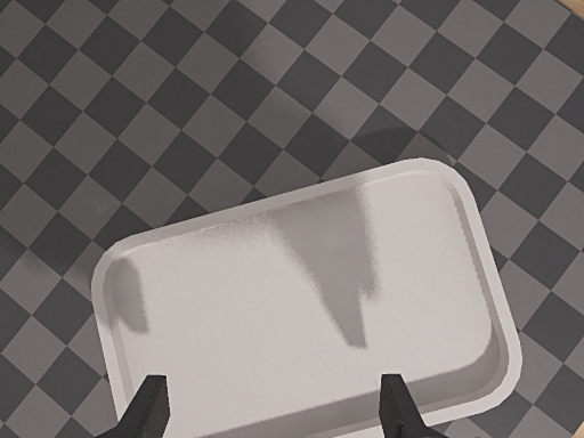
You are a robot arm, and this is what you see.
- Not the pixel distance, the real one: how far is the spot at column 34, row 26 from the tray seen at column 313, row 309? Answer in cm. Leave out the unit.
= 19.3
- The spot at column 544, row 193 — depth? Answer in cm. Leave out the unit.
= 19.6
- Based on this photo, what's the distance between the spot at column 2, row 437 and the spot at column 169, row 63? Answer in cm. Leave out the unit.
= 18.8
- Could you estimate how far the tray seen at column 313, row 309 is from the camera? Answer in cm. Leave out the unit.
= 19.3
